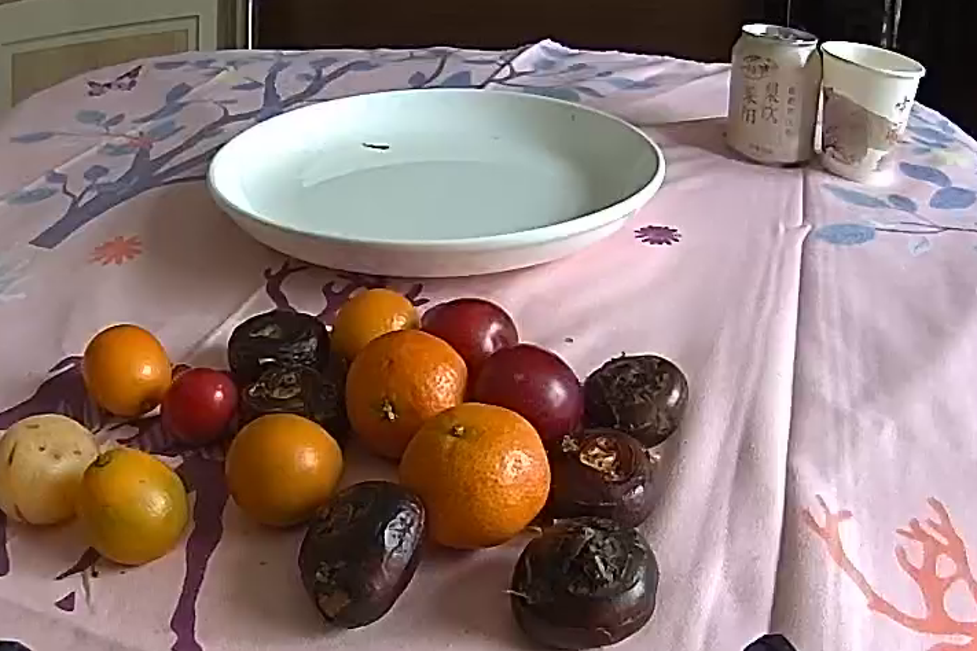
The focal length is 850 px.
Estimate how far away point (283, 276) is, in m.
0.42
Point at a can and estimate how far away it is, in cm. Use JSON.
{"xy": [777, 65], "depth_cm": 48.2}
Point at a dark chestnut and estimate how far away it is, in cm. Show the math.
Pixel: (364, 541)
Edge pixels: (326, 620), (394, 484)
Apparent size = sqrt((394 - 326)^2 + (620 - 484)^2) = 152 px
Real size ≈ 4.4 cm
Depth = focal length * real size / apparent size = 850 * 4.4 / 152 = 24.6 cm
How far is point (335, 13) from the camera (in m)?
1.30
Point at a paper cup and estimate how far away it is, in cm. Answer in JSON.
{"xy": [869, 89], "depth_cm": 45.2}
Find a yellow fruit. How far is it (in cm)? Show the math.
Pixel: (135, 511)
Edge pixels: (133, 448), (133, 563)
Apparent size = 563 - 448 = 115 px
Real size ≈ 3.7 cm
Depth = focal length * real size / apparent size = 850 * 3.7 / 115 = 27.3 cm
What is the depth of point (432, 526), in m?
0.26
